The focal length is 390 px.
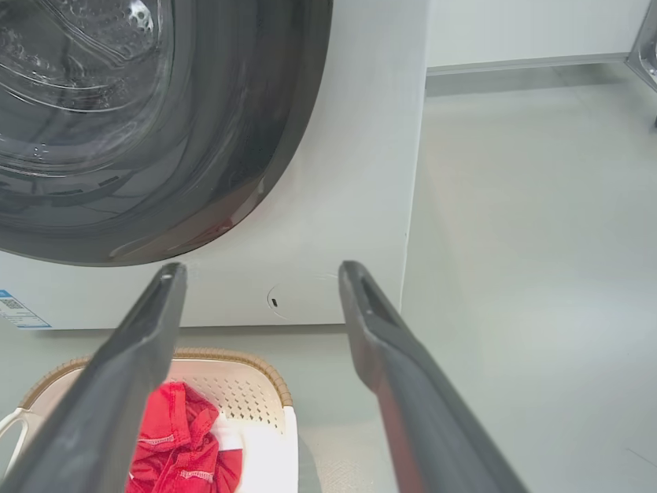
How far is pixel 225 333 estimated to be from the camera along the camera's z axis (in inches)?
23.24

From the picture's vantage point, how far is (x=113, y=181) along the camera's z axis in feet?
1.101

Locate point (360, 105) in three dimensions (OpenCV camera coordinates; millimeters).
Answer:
(24, -110, 311)

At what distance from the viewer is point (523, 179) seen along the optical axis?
2.600 ft

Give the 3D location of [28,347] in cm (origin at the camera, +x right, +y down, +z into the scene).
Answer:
(-51.4, 17.3, 58.6)

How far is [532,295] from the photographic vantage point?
0.605 meters

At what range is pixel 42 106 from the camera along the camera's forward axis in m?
0.330

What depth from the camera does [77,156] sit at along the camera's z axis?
33.6cm

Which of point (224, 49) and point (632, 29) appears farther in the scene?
point (632, 29)

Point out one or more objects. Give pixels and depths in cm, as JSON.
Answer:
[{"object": "basket", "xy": [244, 392], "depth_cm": 42.5}]

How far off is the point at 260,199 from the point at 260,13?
0.140 meters

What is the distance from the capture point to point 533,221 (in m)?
0.712

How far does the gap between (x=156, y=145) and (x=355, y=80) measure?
0.555 ft

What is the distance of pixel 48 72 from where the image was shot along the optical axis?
0.317 metres

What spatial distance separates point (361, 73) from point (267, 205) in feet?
0.488

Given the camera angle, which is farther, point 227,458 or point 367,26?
point 227,458

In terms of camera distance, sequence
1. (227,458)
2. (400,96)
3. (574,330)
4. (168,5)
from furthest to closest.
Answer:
(574,330) → (227,458) → (400,96) → (168,5)

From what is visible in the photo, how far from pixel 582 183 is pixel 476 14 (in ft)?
1.361
